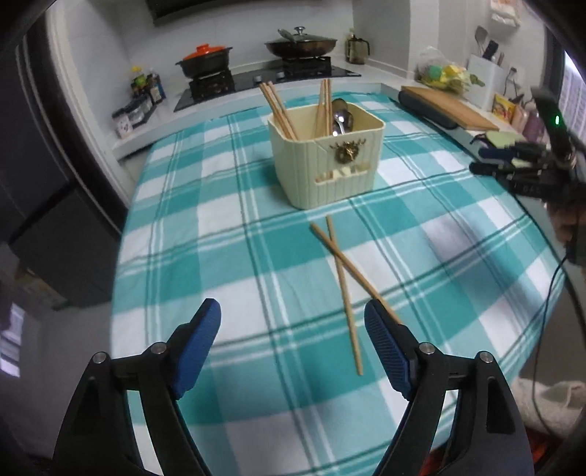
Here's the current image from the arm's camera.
(1) Tell me if the cream ribbed plastic box at (x=327, y=161) is nearer to the camera than 25 inches.
Solution: Yes.
(2) The checked teal-and-white tablecloth at (x=205, y=234) — depth in inches?
Solution: 13.6 inches.
(3) Is the metal spoon at (x=340, y=116) nearer to the camera than the spot at (x=379, y=147), or the other way round?
Solution: The spot at (x=379, y=147).
(4) What's the distance from my viewpoint to the spot at (x=283, y=202) in inches?
Solution: 14.7 inches.
(5) Camera distance of the spot at (x=316, y=296) in inches?
Solution: 10.7 inches.
(6) Determine whether the spot at (x=416, y=121) or the spot at (x=386, y=197) is closer to the camera.
Solution: The spot at (x=386, y=197).
